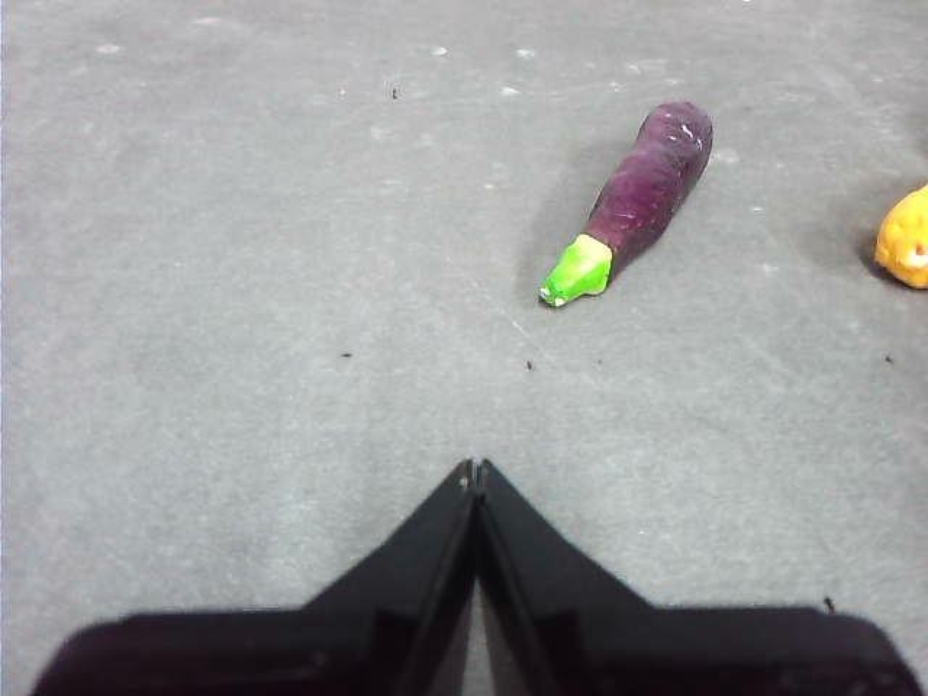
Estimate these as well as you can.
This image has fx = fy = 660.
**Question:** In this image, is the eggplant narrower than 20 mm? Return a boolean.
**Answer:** False

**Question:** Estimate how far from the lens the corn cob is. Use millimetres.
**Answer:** 294 mm

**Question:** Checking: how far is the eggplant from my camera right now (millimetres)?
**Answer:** 300 mm

